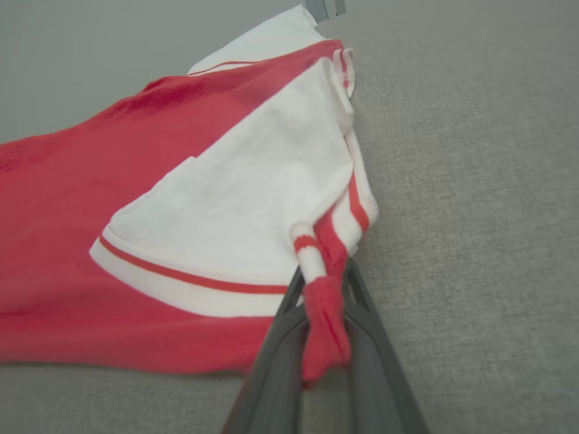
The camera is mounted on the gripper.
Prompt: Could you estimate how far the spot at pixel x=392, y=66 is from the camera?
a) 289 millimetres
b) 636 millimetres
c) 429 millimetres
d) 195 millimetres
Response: d

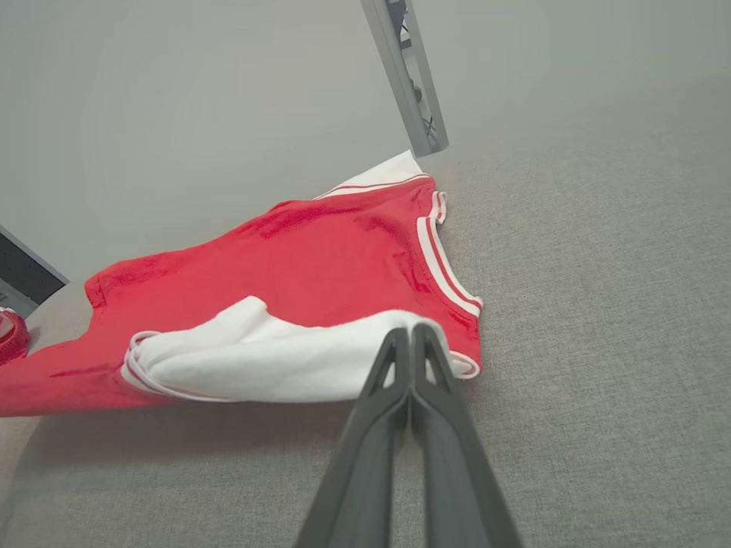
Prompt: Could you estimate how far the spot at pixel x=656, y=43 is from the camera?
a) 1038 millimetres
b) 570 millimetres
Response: b

